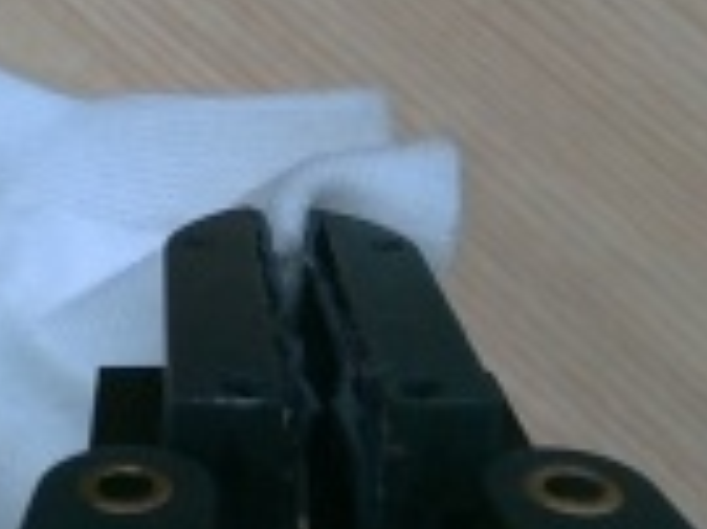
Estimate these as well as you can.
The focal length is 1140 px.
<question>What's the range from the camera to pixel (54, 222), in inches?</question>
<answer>5in.</answer>
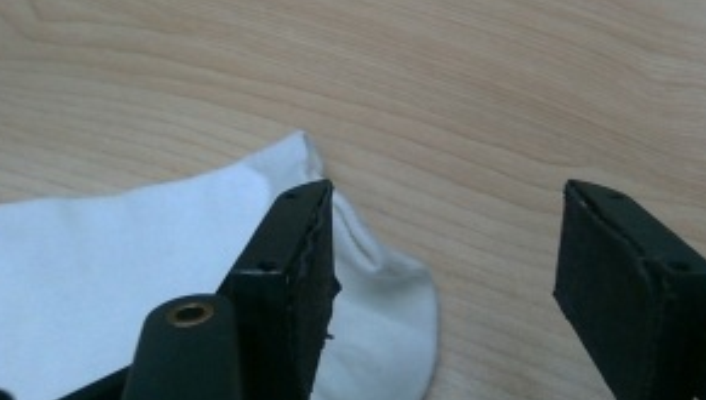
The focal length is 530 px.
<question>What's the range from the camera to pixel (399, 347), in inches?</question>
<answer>5in.</answer>
